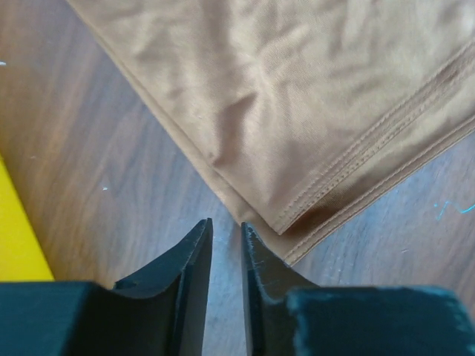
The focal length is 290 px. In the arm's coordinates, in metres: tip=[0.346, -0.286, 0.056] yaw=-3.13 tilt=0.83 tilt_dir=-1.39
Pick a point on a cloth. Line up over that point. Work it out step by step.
Cloth: pixel (302, 105)
Where the gripper would land: (238, 217)
Error right in the picture ≈ 0.038 m
Error up in the picture ≈ 0.070 m
Picture right, in the arm's axes = (cos(yaw), sin(yaw)) = (cos(-3.13), sin(-3.13)) = (-1.000, -0.012)
Picture up, in the arm's axes = (-sin(yaw), cos(yaw)) = (0.012, -1.000)
Move = error right × picture right + error up × picture up = 0.038 × (-1.000, -0.012) + 0.070 × (0.012, -1.000) = (-0.037, -0.070) m
New position = tip + move = (0.346, -0.286) + (-0.037, -0.070) = (0.309, -0.356) m
Distance to move = √((-0.037)² + (-0.070)²) = 0.079 m
Lined up already (within 0.02 m)? 0.079 ≥ 0.02, so no
